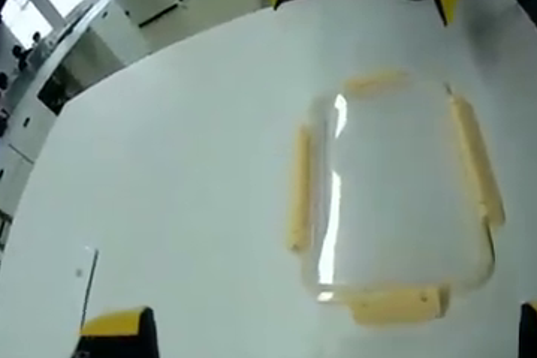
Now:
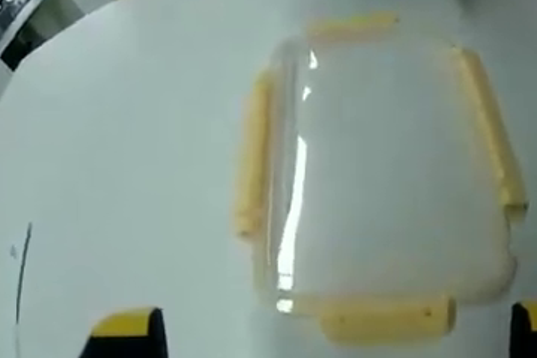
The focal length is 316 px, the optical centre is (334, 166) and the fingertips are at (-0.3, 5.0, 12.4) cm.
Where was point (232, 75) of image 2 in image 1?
[277, 125]
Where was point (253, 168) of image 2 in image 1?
[297, 199]
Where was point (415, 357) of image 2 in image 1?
[417, 333]
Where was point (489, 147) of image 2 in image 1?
[474, 176]
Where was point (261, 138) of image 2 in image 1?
[302, 177]
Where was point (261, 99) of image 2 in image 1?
[301, 147]
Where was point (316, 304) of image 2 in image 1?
[347, 294]
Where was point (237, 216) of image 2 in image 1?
[285, 235]
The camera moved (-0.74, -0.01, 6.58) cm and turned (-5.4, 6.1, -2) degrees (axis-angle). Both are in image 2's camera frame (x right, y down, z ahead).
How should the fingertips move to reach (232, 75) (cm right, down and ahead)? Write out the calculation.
Match in image 1: (277, 125)
Lens distortion: too large to triangulate
Depth ≈ 24.3 cm
Right of the camera ≈ -8.4 cm
Down from the camera ≈ -7.5 cm
From the fingertips = (right, down, depth) − fingertips = (-8.4, -7.5, 24.3) − (-0.3, 5.0, 12.4) = (-8.1, -12.5, 11.9) cm
Between the fingers? no
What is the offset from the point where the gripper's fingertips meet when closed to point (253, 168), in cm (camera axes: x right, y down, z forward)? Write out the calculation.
Match in image 1: (297, 199)
Lens distortion: too large to triangulate
Depth ≈ 18.8 cm
Right of the camera = (x − centre x) × depth / focal length = (253 − 334) × 18.8 / 316 = -4.8 cm
Down from the camera = (y − centre y) × depth / focal length = (168 − 166) × 18.8 / 316 = 0.1 cm
From the fingertips = (right, down, depth) − fingertips = (-4.8, 0.1, 18.8) − (-0.3, 5.0, 12.4) = (-4.5, -4.9, 6.4) cm
Between the fingers? no
